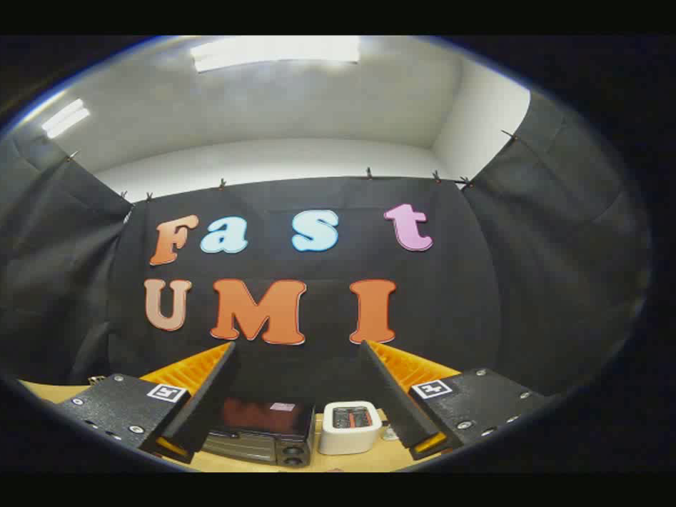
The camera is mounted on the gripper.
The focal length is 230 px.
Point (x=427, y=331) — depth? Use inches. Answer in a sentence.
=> I'd say 37.4 in.
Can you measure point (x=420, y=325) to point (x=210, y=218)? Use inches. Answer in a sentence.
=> They're about 51.1 in apart.
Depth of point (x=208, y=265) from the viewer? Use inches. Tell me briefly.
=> About 42.7 in.
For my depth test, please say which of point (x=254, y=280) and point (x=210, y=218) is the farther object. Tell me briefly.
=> Point (x=210, y=218).
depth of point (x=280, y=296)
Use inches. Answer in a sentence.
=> I'd say 40.0 in.
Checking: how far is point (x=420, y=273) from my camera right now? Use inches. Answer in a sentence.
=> Point (x=420, y=273) sits about 41.7 in away.
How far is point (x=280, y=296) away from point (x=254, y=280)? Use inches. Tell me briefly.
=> Around 6.3 in.
